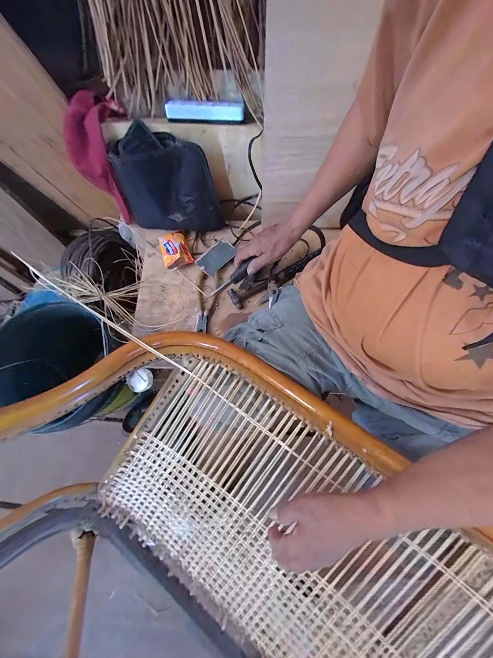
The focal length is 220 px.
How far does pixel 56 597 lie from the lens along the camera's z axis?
0.599m

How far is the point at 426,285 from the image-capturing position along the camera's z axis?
215 millimetres

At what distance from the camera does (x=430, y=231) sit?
18.3cm

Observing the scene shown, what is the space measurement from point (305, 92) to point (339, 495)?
0.643m

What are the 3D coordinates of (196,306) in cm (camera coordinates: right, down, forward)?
(-11.8, -5.3, 51.3)

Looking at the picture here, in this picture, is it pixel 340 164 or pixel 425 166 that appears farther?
pixel 340 164

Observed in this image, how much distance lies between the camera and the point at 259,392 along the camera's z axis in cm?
37.2

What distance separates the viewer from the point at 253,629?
0.355m

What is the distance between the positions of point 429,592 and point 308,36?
84.9 centimetres

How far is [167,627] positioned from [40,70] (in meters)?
1.318

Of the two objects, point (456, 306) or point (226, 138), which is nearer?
point (456, 306)

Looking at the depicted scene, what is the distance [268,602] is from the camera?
35.2 centimetres

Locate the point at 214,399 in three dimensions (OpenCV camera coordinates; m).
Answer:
(-0.056, 0.124, 0.383)

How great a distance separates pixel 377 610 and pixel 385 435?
0.775 feet

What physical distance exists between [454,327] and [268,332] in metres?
0.240

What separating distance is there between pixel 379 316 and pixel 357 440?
0.201 metres

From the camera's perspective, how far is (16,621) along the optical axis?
24.76 inches

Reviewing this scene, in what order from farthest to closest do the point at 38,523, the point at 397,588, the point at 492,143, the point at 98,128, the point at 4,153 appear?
the point at 4,153, the point at 98,128, the point at 38,523, the point at 397,588, the point at 492,143

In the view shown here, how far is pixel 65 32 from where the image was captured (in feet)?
1.542

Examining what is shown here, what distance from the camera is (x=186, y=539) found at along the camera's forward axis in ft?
1.276

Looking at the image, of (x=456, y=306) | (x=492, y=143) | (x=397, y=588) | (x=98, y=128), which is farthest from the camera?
(x=98, y=128)

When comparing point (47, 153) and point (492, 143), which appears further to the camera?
point (47, 153)

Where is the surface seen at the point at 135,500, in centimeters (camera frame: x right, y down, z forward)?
(-20.8, 32.3, 40.7)
